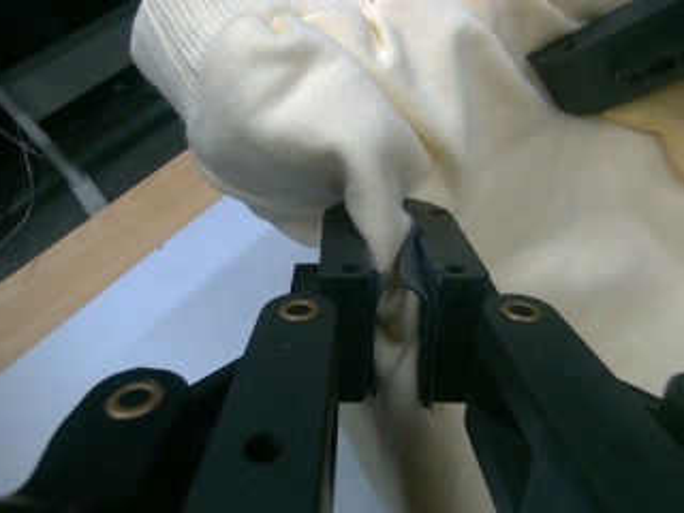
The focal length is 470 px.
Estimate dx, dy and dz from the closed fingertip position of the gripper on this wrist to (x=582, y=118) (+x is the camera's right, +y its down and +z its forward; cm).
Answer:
(6.0, -3.3, 1.8)

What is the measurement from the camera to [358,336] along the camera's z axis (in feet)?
0.272

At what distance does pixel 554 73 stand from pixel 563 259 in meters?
0.049

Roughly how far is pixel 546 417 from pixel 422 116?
0.226 ft

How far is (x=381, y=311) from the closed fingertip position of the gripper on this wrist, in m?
0.022

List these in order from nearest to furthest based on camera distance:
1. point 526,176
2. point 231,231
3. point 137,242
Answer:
point 526,176, point 231,231, point 137,242

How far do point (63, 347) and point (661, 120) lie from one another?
0.911 feet

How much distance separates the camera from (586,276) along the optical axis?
12.6 cm

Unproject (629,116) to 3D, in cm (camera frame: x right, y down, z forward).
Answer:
(8.1, -4.0, 12.8)

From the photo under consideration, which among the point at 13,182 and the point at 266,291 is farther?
the point at 13,182

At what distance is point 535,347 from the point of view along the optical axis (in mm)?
64

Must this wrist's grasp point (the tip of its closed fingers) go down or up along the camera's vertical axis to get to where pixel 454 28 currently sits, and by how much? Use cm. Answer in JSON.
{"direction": "up", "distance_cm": 4.5}

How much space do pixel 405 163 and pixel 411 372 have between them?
0.143ft

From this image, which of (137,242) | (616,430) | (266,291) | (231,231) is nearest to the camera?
(616,430)

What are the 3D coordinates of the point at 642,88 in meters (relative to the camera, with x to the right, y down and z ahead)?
(0.070, -0.039, 0.106)

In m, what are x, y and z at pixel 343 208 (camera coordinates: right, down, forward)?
(0.000, -0.011, 0.105)

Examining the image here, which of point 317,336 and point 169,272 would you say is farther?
point 169,272

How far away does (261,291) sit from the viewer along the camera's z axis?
238 millimetres

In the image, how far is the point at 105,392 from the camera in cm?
6.3

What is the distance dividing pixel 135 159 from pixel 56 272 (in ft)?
4.595

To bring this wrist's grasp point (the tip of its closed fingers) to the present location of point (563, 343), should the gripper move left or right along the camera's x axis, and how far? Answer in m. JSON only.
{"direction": "right", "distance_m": 0.025}

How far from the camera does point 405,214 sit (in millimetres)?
98

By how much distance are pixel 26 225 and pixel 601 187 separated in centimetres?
172.0

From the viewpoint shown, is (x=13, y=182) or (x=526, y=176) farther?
(x=13, y=182)

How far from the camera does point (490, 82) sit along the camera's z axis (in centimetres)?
10.8

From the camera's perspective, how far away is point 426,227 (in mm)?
94

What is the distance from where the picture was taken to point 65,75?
1.358 m
